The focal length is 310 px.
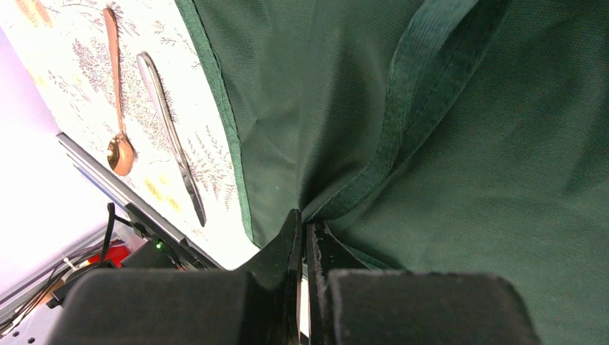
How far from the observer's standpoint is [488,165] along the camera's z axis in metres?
0.11

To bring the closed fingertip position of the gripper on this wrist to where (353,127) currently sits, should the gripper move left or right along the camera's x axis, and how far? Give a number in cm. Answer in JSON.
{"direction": "right", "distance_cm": 2.1}

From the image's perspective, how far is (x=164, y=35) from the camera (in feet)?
0.63

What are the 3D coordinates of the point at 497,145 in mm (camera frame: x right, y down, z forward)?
(66, -11, 108)

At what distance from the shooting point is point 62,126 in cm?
49.0

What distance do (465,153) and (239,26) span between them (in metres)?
0.12

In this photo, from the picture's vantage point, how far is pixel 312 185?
0.484 ft

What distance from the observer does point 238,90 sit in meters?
0.18

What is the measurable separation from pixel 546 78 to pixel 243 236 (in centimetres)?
25.7

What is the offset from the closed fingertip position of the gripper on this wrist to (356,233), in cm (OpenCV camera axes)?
(3.0, 1.6, 3.4)

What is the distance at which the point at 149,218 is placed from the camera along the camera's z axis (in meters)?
0.46

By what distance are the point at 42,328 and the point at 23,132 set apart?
0.34 meters

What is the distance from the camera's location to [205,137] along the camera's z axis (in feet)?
0.76

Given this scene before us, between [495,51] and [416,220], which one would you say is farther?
[416,220]

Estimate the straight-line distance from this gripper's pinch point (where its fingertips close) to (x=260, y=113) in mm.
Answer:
67

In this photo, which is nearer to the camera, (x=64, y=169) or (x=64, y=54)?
(x=64, y=54)

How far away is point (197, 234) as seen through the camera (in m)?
0.38

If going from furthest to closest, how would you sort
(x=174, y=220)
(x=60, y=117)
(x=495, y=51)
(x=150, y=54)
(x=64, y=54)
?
(x=60, y=117), (x=174, y=220), (x=64, y=54), (x=150, y=54), (x=495, y=51)

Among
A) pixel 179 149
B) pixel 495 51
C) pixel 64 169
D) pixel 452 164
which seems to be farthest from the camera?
pixel 64 169

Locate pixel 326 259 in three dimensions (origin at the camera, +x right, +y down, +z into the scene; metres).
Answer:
(0.005, 0.023, 0.085)

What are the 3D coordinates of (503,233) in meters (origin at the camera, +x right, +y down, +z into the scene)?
(0.080, 0.023, 0.126)

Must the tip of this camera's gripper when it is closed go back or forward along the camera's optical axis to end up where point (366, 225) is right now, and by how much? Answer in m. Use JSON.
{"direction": "forward", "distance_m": 0.025}

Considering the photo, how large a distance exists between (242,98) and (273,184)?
0.06 m

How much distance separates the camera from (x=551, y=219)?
112 millimetres

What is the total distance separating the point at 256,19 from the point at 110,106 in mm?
246

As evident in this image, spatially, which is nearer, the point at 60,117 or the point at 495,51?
the point at 495,51
